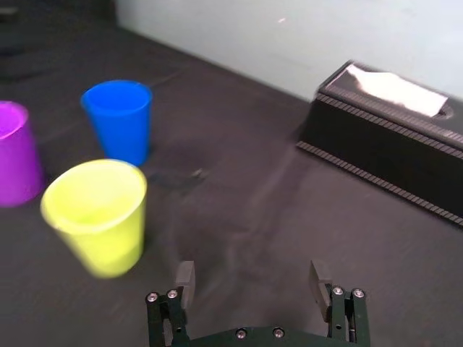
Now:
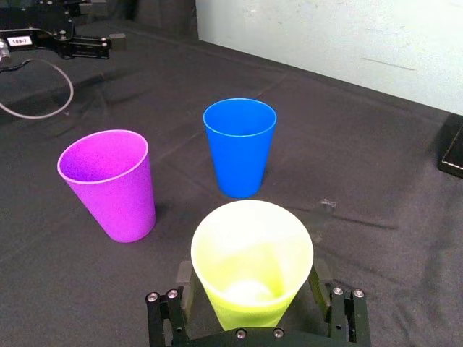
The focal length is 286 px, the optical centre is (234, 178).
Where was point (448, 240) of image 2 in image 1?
[285, 200]
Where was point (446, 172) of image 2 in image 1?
[300, 151]
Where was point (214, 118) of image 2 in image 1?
[96, 98]
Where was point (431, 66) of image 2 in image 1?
[322, 66]
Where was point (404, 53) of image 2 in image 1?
[301, 53]
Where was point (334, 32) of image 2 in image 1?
[246, 28]
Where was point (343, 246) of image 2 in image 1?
[203, 206]
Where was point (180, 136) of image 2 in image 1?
[78, 115]
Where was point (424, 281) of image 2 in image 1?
[258, 228]
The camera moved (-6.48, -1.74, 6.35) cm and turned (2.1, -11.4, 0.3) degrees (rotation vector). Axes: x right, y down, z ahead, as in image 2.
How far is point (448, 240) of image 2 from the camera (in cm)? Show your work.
Match in image 1: (285, 200)
Lens distortion: small
Corrected for the turn = (285, 200) rotated by (-2.1, 11.4, -0.3) degrees = (347, 212)
Disparity in x = 347 - 448 = -101 px
Pixels from centre = 347 - 234 = 113 px
Depth = (focal length * move right - pixels from centre * move ahead) / disparity = (286 * (-6.48) - 113 * 6.35) / (-101) = (-1853.28 - 717.55) / (-101) = -2570.83 / (-101) = 25.5 cm
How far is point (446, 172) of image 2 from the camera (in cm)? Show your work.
Match in image 1: (300, 151)
Lens distortion: small
Corrected for the turn = (300, 151) rotated by (-2.1, 11.4, -0.3) degrees = (363, 160)
Disparity in x = 363 - 446 = -83 px
Pixels from centre = 363 - 234 = 129 px
Depth = (focal length * move right - pixels from centre * move ahead) / disparity = (286 * (-6.48) - 129 * 6.35) / (-83) = (-1853.28 - 819.15) / (-83) = -2672.43 / (-83) = 32.2 cm
